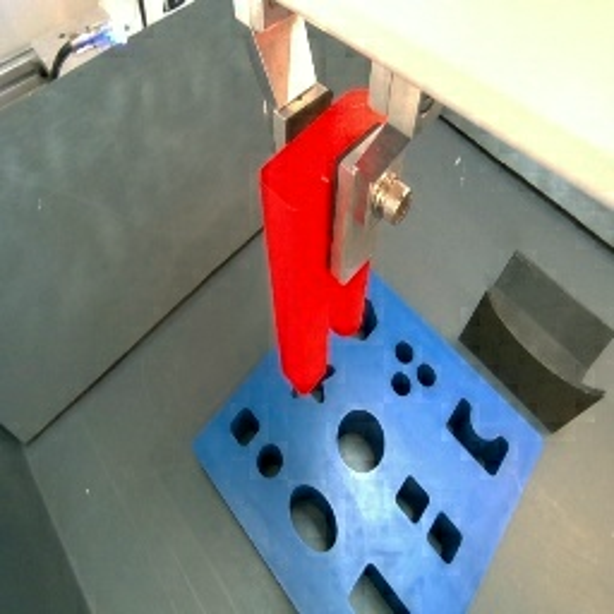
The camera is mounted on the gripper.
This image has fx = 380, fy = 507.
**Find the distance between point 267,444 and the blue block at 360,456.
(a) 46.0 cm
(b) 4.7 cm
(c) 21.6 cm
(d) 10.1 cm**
d

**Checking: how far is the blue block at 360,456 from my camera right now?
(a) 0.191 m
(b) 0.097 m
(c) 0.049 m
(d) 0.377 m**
d

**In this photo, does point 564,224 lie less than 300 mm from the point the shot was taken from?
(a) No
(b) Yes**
a

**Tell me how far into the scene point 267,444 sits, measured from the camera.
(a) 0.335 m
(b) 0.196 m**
a

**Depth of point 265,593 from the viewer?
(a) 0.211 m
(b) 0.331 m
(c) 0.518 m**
b

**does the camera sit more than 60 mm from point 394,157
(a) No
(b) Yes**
b

